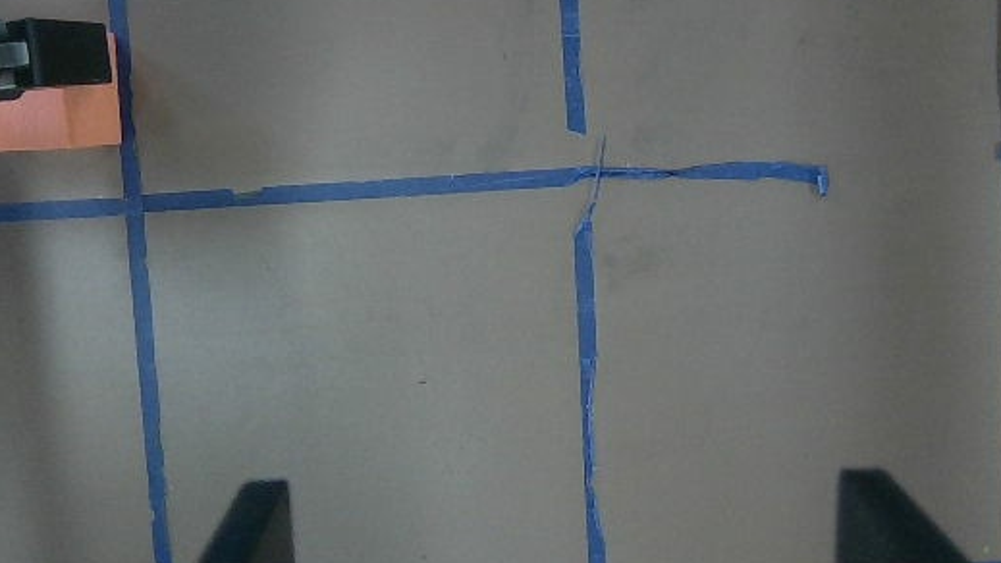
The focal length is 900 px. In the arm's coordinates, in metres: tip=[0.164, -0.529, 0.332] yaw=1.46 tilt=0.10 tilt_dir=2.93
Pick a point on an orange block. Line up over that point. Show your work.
Orange block: at (49, 118)
Where the gripper would land: (513, 278)
Offset right in the picture ≈ -0.220 m
Offset up in the picture ≈ 0.088 m
Picture right, in the arm's axes = (cos(yaw), sin(yaw)) = (cos(1.46), sin(1.46)) = (0.111, 0.994)
Picture up, in the arm's axes = (-sin(yaw), cos(yaw)) = (-0.994, 0.111)
Move = offset right × picture right + offset up × picture up = -0.220 × (0.111, 0.994) + 0.088 × (-0.994, 0.111) = (-0.112, -0.209) m
Target = tip + move = (0.164, -0.529) + (-0.112, -0.209) = (0.052, -0.738) m
Length of the move = √((-0.112)² + (-0.209)²) = 0.237 m
Already lined up (within 0.02 m)? 0.237 ≥ 0.02, so no
